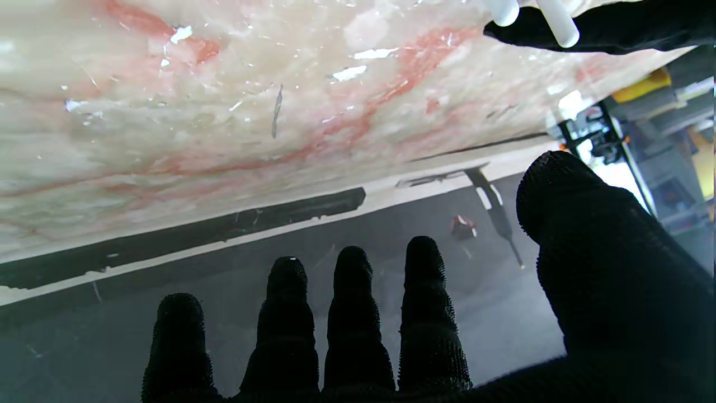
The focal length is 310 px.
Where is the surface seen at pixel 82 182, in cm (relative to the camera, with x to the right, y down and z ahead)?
(-28.5, -2.4, 31.8)

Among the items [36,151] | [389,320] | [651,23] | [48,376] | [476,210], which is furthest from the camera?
[476,210]

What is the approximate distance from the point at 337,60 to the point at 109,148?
0.734 ft

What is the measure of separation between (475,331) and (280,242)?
402mm

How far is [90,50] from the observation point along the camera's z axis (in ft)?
0.600

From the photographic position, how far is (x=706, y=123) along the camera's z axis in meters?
1.530

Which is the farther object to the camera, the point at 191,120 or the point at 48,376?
the point at 48,376

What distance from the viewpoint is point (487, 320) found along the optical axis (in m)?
0.598

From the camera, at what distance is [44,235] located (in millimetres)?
403

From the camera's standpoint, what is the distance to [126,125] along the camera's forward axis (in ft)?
0.848

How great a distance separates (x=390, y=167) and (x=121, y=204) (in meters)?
0.474

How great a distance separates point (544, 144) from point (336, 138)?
727mm

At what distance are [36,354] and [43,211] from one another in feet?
0.626

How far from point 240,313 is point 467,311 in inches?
16.33

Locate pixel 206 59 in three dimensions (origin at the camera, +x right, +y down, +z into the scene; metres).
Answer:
(-0.107, -0.106, 0.221)

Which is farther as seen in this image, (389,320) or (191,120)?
(389,320)

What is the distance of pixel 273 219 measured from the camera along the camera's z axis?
55.2 centimetres

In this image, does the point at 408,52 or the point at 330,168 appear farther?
the point at 330,168

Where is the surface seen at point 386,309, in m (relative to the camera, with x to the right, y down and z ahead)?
(0.058, 0.186, 0.544)

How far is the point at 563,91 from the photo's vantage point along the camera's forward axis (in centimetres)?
60.4

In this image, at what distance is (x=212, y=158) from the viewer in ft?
1.212

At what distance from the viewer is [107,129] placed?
0.255m

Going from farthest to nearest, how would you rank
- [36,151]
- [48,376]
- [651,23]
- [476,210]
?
[476,210] → [48,376] → [36,151] → [651,23]
